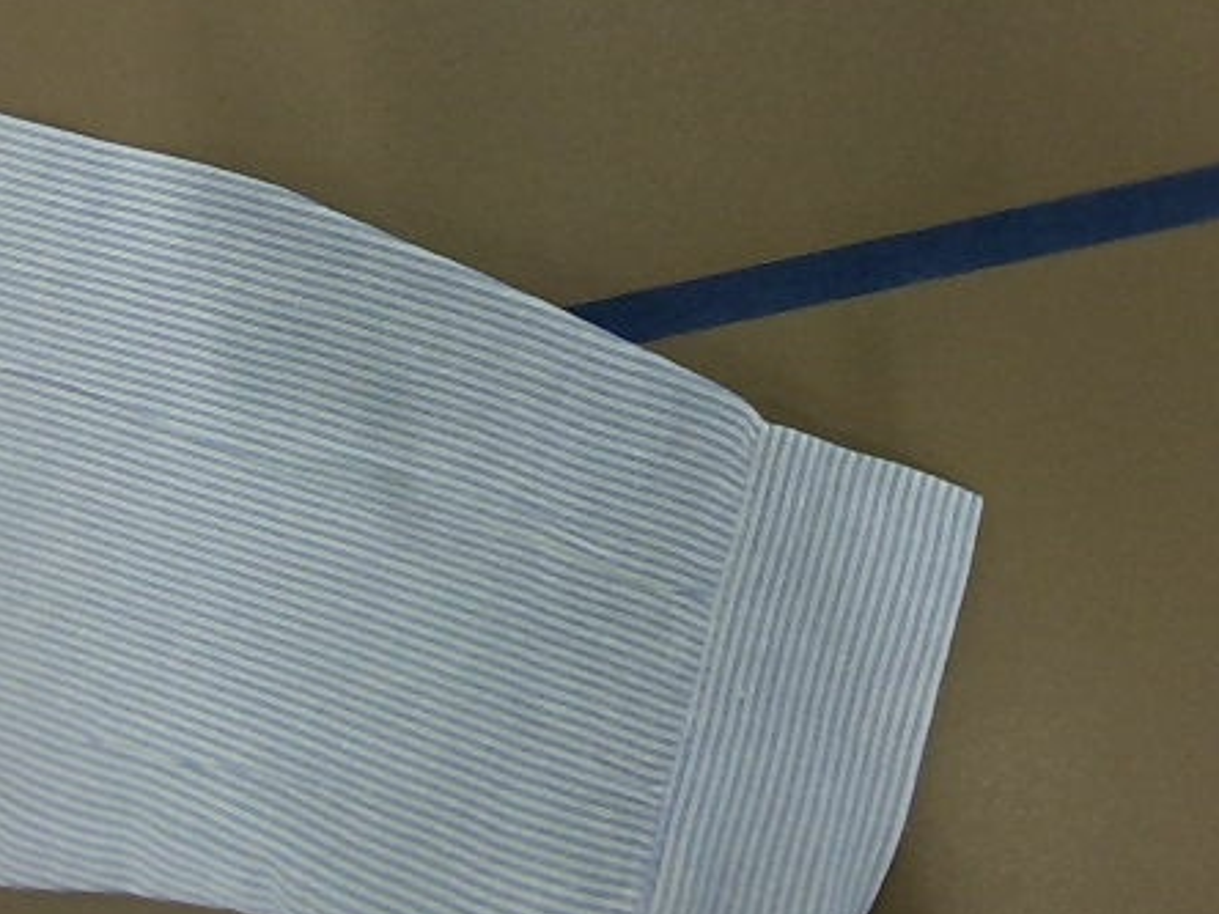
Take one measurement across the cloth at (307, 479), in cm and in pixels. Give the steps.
Actual size ≈ 13.6 cm
Opposite edges: (202, 900), (370, 229)
Size in the image = √((370 - 202)² + (900 - 229)²) = 692 px
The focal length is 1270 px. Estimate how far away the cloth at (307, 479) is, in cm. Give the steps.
Distance from the camera = focal length × actual size / size in the image = 1270 × 13.6 / 692 = 25.0 cm
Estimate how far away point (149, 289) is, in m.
0.252
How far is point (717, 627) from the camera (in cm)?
23.6
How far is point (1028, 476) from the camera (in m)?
0.237
